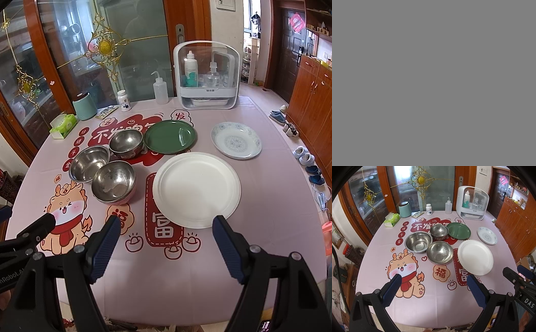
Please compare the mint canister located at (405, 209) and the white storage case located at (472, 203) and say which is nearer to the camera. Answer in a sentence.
Measured from the camera, the closer of the mint canister located at (405, 209) and the white storage case located at (472, 203) is the white storage case.
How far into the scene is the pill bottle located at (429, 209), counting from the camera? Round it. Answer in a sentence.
The range from the camera to the pill bottle located at (429, 209) is 60 centimeters.
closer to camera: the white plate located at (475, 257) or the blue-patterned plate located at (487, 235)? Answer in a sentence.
Checking the white plate located at (475, 257) against the blue-patterned plate located at (487, 235), the one with less depth is the white plate.
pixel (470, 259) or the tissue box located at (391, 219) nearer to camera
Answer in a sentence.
In the depth comparison of pixel (470, 259) and the tissue box located at (391, 219), the closer one is pixel (470, 259).
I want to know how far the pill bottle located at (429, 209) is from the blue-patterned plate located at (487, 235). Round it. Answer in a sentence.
A string stretched from the pill bottle located at (429, 209) to the blue-patterned plate located at (487, 235) would measure 52 centimeters.
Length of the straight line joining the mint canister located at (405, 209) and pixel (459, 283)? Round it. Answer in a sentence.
The straight-line distance between the mint canister located at (405, 209) and pixel (459, 283) is 69 centimeters.
